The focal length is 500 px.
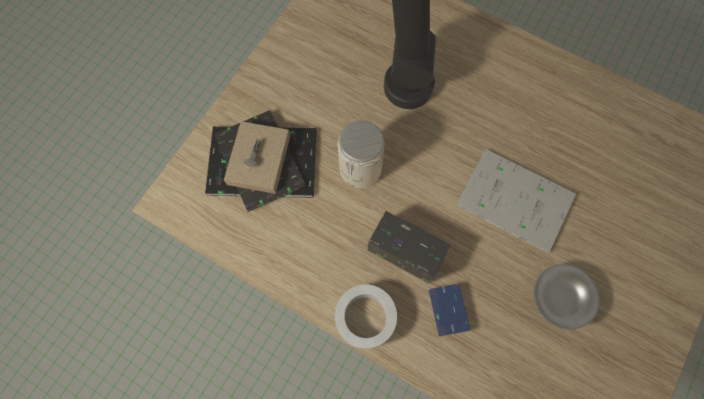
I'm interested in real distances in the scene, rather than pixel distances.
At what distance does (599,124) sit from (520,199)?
9.80 inches

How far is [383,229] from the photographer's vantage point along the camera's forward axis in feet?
2.964

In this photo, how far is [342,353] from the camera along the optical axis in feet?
5.519

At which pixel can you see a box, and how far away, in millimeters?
[408, 247], 893 millimeters

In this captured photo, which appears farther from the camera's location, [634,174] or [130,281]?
[130,281]

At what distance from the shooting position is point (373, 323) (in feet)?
3.030

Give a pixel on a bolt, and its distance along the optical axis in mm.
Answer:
[251, 160], 944 mm

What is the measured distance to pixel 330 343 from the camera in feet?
5.553

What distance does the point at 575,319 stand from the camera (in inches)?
35.79

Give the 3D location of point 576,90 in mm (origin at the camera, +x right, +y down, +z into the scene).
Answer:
(479, -233, 1068)

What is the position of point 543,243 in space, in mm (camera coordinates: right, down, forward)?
(365, 85, 955)

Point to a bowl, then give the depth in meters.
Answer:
[566,297], 0.931 meters

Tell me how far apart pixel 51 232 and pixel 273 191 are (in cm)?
127.8

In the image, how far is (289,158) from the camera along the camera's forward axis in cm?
99.9

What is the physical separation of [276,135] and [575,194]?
0.600 m

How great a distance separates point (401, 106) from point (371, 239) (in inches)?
12.35

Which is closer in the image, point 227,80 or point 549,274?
point 549,274

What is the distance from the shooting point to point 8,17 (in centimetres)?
210.7

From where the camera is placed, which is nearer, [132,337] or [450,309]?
[450,309]

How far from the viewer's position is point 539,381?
2.923 ft
